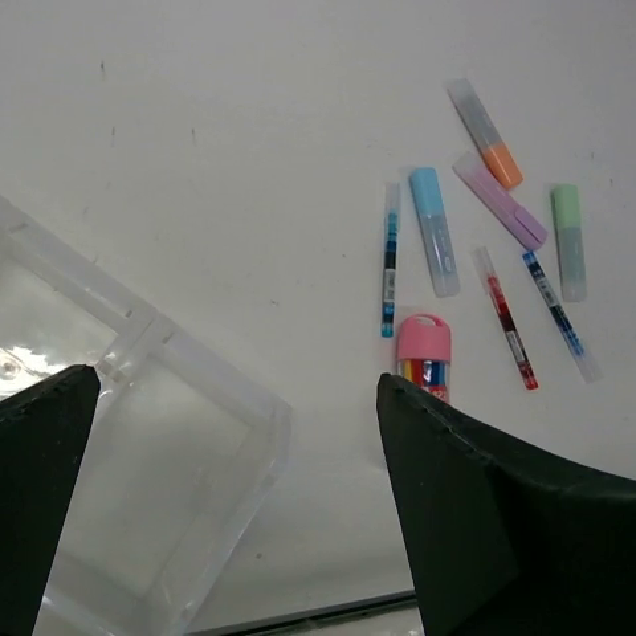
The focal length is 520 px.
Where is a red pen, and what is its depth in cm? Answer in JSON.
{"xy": [482, 257], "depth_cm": 49.1}
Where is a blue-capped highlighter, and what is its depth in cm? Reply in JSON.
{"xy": [423, 178], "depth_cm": 47.0}
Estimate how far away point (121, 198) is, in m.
0.40
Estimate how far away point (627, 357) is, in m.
0.53
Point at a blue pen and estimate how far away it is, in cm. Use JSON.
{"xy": [579, 351], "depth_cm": 50.6}
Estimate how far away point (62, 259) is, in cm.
34.2
